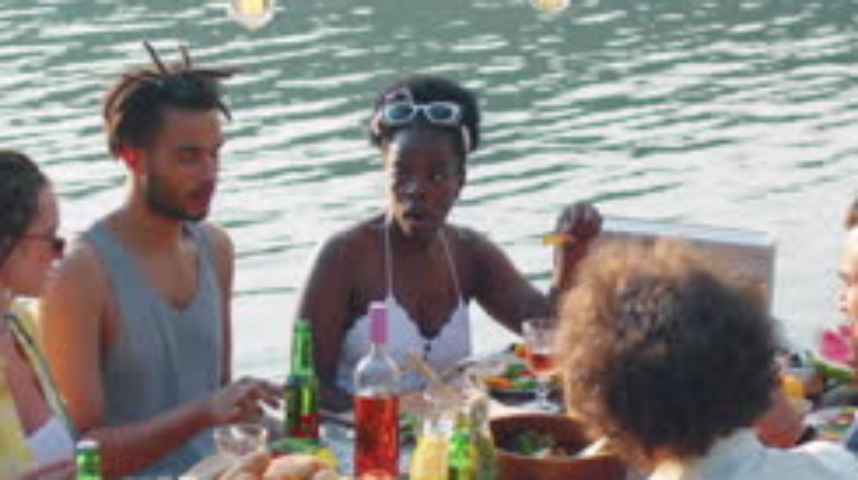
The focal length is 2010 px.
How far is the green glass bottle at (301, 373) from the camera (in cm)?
386.7
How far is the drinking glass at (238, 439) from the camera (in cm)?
352.4
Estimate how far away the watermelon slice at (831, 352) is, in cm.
449.6
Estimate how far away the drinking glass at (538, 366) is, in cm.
441.4
